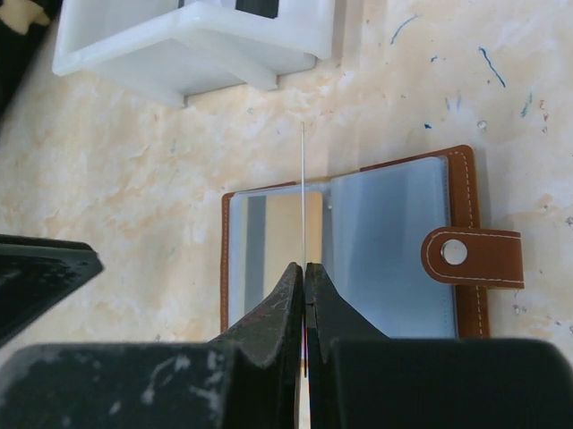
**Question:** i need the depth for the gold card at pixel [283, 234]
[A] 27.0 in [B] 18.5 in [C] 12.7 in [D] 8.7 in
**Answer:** D

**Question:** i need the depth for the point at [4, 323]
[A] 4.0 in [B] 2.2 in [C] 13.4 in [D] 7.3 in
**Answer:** D

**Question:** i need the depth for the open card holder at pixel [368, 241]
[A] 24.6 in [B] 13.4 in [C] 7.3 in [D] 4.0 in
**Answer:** C

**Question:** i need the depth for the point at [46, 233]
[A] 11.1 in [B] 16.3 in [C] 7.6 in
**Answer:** B

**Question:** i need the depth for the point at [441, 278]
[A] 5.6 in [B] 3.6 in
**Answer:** A

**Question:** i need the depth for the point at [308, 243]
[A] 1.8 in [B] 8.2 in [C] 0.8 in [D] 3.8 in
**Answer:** B

